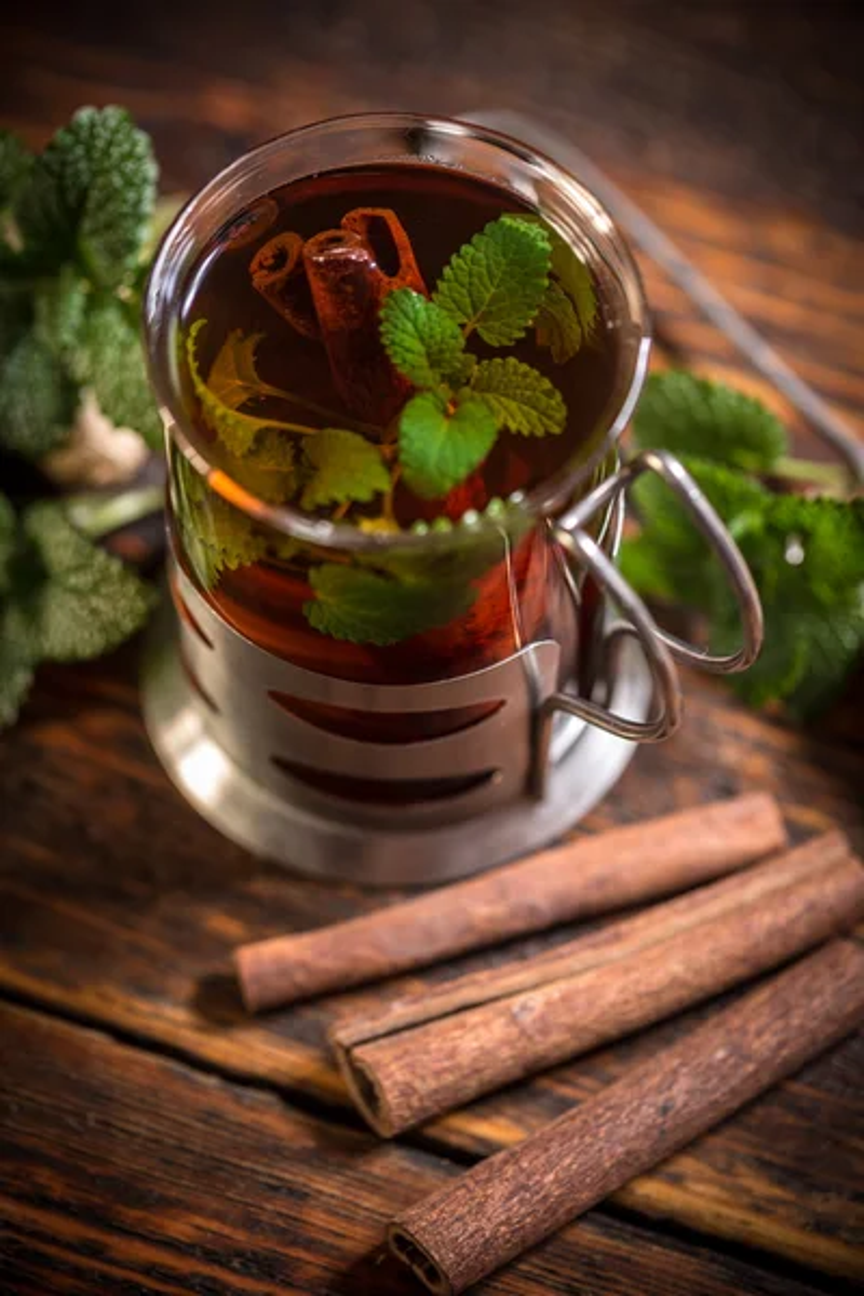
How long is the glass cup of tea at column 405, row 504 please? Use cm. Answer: Approximately 12.0 cm.
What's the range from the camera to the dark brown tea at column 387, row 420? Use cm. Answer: Approximately 37.1 cm.
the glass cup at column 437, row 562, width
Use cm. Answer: Approximately 8.7 cm.
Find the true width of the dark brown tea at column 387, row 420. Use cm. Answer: Approximately 6.3 cm.
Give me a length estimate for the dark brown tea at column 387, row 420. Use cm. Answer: Approximately 8.8 cm.
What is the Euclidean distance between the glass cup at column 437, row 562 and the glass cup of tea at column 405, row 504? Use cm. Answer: Approximately 1.2 cm.
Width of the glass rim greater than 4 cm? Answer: Yes.
